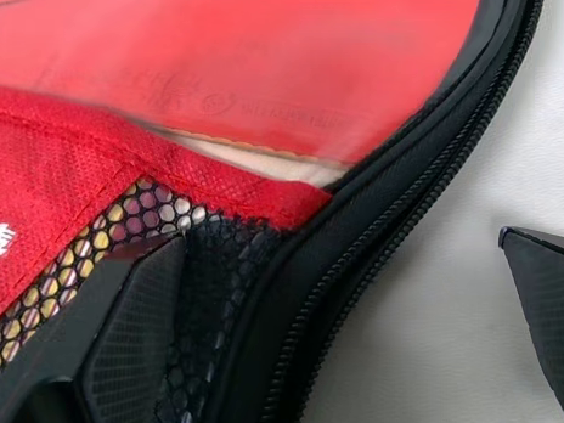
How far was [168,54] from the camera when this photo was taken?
4.90 inches

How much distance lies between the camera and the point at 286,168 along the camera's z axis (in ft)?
0.346

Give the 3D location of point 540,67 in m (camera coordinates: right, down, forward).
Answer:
(0.063, -0.035, 0.114)

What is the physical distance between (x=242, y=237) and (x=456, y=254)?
47 mm

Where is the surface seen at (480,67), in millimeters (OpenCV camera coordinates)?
(42, -30, 99)

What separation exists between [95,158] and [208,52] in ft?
0.127

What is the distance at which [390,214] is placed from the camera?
0.093m

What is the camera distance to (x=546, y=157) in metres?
0.109

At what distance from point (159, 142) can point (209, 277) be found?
1.34 inches

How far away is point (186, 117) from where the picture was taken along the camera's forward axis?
11.6cm

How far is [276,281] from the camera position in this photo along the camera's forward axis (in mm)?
92

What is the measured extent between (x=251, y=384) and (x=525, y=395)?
0.186 ft

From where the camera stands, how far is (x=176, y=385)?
9.0 cm

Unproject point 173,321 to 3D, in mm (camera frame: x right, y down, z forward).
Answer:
(-21, 22, 95)

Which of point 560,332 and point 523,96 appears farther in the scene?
point 523,96

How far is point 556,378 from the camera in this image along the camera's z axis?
0.267 feet

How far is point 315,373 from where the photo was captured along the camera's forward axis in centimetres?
9.6

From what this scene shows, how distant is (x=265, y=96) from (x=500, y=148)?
56 mm

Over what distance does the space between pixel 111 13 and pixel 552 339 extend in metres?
0.134

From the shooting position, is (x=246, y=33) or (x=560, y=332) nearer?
(x=560, y=332)
